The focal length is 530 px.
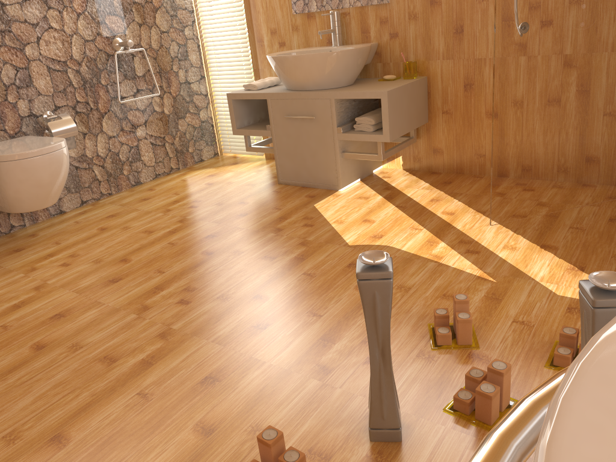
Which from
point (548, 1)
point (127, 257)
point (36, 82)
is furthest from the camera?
point (36, 82)

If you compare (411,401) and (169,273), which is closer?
(411,401)

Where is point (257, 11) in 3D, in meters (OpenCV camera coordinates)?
(-0.34, -1.48, 3.60)

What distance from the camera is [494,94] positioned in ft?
7.05

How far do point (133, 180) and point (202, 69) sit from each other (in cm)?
102

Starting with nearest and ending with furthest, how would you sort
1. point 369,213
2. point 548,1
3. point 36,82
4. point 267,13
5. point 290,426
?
point 290,426 → point 548,1 → point 369,213 → point 36,82 → point 267,13

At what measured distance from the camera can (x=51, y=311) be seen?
2.11 metres

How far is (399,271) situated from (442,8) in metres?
1.62

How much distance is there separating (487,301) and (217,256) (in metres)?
1.20

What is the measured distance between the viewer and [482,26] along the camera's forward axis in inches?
111

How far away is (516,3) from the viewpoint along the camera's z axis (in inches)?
80.3

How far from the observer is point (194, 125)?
402 cm

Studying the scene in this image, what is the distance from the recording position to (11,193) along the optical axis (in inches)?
105

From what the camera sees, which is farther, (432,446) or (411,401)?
(411,401)

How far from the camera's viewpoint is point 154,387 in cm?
159

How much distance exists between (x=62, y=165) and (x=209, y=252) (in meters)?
0.94

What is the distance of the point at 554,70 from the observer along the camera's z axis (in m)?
2.18

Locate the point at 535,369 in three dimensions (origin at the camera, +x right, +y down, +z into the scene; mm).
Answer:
(630, 383, 1475)

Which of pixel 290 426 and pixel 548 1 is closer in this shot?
pixel 290 426

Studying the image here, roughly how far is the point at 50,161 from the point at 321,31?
1.66 metres

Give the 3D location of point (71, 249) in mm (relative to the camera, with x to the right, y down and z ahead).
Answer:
(-1202, 96, 2709)

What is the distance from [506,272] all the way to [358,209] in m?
0.98

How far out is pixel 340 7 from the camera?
324 cm
